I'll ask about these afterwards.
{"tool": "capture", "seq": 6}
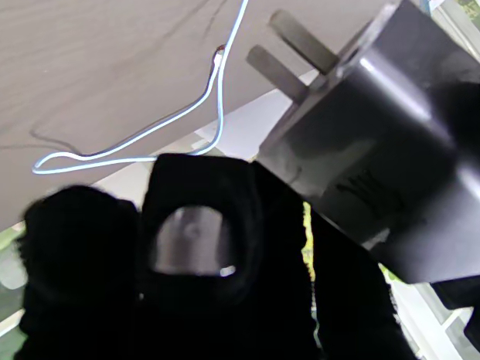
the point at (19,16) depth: 197 mm.
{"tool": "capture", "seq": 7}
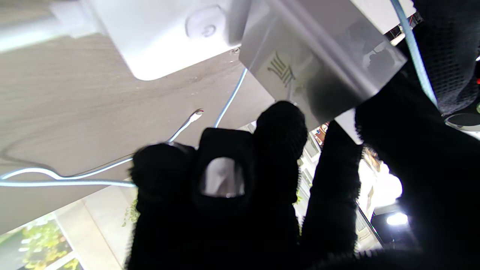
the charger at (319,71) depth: 83 mm.
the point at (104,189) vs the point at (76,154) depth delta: 238 mm.
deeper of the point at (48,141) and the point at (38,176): The point at (38,176).
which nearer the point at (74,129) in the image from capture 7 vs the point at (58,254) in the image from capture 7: The point at (74,129) in the image from capture 7.
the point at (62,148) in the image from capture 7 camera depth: 164 mm.
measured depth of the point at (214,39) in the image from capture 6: 361 mm.
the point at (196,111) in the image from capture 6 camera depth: 520 mm.
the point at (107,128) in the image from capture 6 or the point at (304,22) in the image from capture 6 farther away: The point at (304,22) in the image from capture 6.
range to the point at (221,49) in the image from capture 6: 386 mm.
